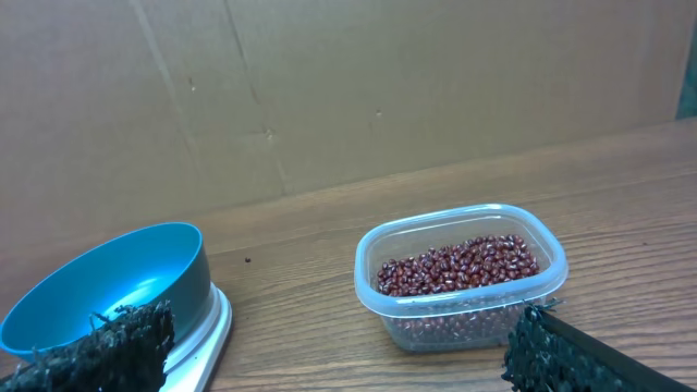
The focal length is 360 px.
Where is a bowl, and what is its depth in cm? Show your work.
Position in the image: (453, 320)
Edge pixels: (356, 293), (566, 263)
Apparent size = sqrt((566 - 356)**2 + (293 - 263)**2) = 212 px
Actual size ~ 15.2 cm
Depth = focal length * actual size / apparent size = 360 * 15.2 / 212 = 25.8 cm
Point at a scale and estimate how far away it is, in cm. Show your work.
Position in the image: (194, 354)
Edge pixels: (185, 336), (219, 355)
Apparent size = sqrt((219 - 185)**2 + (355 - 336)**2) = 39 px
Actual size ~ 3.6 cm
Depth = focal length * actual size / apparent size = 360 * 3.6 / 39 = 33.2 cm
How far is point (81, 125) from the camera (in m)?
0.611
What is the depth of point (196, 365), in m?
0.305
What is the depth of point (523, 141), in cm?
58.9
